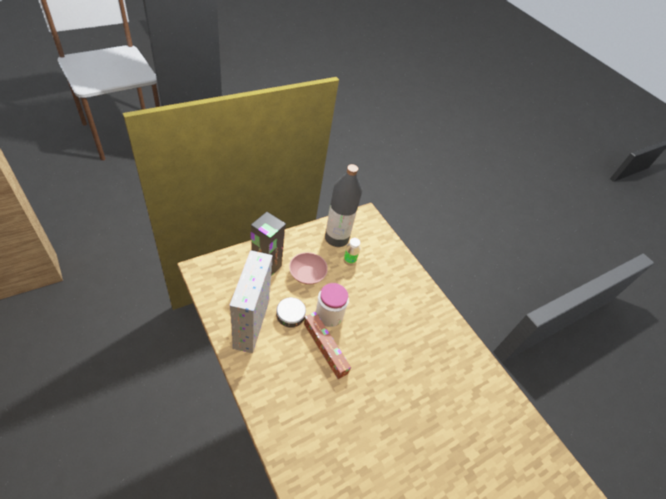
How do pixel (294, 260) and the box at (250, 302) compare, which is closer to the camera?

In this photo, of pixel (294, 260) and the box at (250, 302), the one closer to the camera is the box at (250, 302).

How do pixel (330, 214) and pixel (335, 361) compare, which is closer to the camera?

In this photo, of pixel (330, 214) and pixel (335, 361), the one closer to the camera is pixel (335, 361).

How do pixel (305, 266) and pixel (308, 215) compare, which is closer to the camera?

In this photo, of pixel (305, 266) and pixel (308, 215), the one closer to the camera is pixel (305, 266).

How do the bottle at (352, 252) and pixel (267, 146) compare, which is closer to the camera?

In this photo, of the bottle at (352, 252) and pixel (267, 146), the one closer to the camera is the bottle at (352, 252).

Quick one: depth of pixel (241, 313)? Round it.

Relative to the camera, pixel (241, 313) sits at a depth of 1.1 meters.

